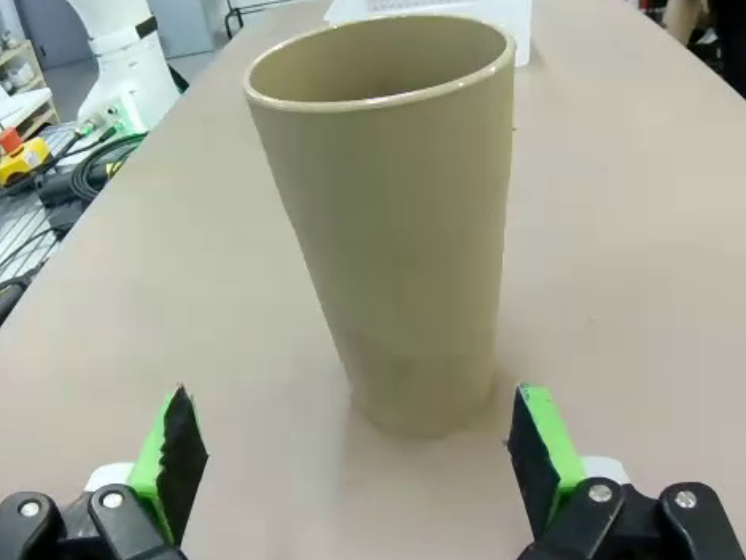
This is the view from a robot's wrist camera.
Give me the width of the tan cup, please.

about 7.1 cm

Measure longest side of the tan cup.

about 16.7 cm

